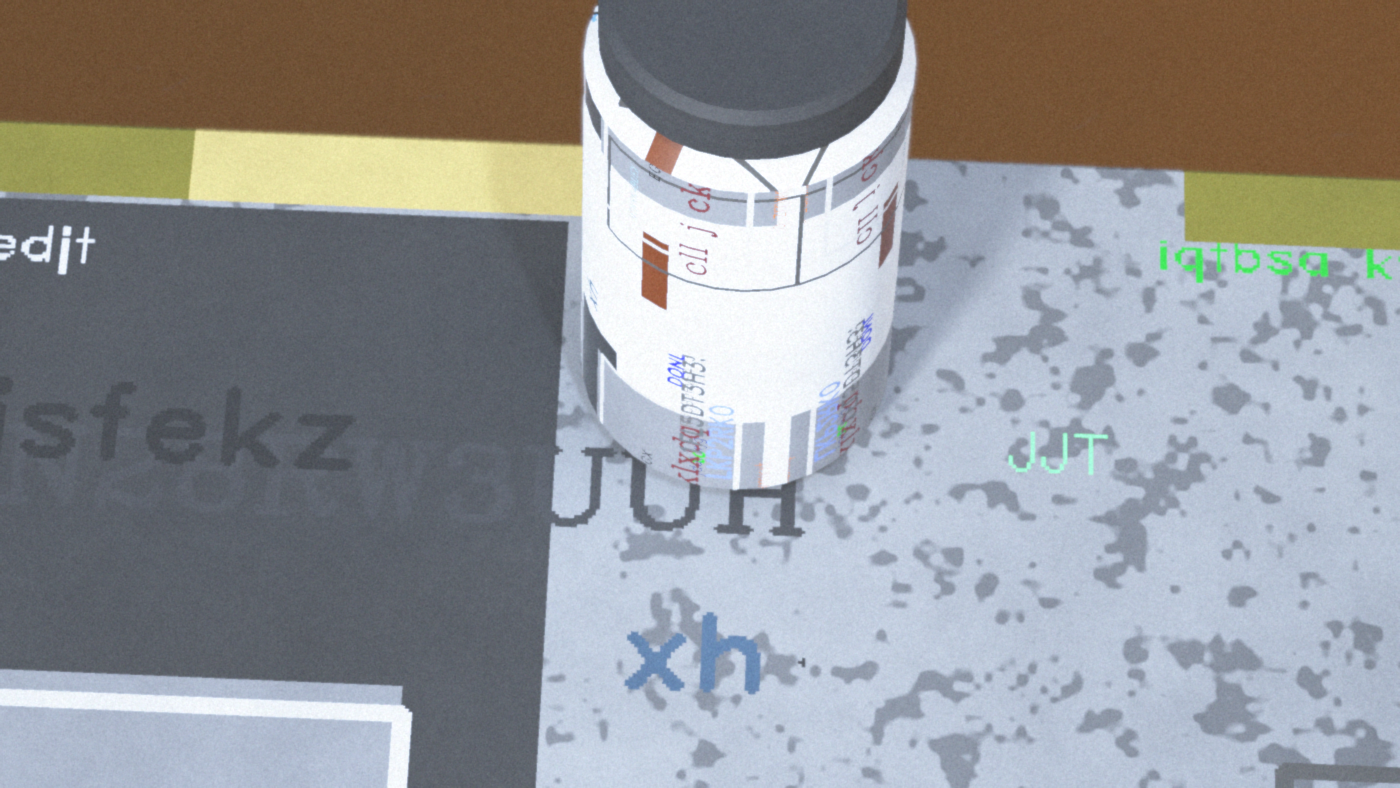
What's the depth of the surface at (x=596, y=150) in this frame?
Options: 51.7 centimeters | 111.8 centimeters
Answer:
111.8 centimeters
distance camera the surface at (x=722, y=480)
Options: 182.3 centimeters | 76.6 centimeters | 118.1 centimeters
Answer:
118.1 centimeters
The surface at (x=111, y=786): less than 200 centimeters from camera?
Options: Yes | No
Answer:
Yes
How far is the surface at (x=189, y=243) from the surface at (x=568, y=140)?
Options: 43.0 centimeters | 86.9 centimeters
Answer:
86.9 centimeters
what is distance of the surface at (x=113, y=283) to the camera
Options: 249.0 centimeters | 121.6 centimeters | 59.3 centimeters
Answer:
121.6 centimeters
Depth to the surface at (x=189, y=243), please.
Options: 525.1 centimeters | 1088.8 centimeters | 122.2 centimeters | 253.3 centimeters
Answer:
122.2 centimeters
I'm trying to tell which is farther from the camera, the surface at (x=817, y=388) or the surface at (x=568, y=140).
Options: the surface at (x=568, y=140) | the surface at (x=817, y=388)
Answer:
the surface at (x=568, y=140)
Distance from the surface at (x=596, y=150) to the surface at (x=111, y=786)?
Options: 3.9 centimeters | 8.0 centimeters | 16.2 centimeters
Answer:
16.2 centimeters
